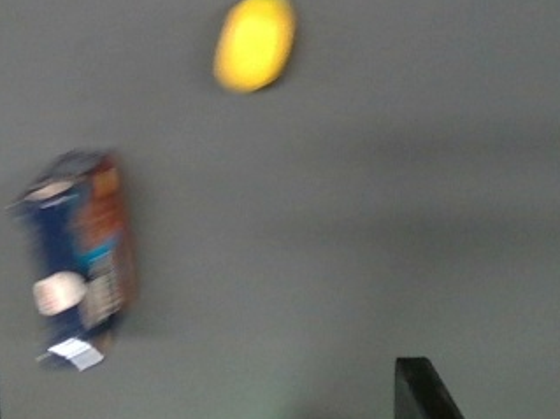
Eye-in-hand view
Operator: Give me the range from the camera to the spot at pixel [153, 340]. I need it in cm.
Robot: 69.9 cm
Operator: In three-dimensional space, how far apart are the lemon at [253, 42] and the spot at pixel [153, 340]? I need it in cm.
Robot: 32.9 cm
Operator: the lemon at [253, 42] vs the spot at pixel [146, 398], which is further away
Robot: The spot at pixel [146, 398]
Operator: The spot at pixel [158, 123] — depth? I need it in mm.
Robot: 608 mm
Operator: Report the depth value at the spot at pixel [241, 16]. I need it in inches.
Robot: 21.2 in
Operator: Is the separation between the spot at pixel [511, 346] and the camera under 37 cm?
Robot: Nope
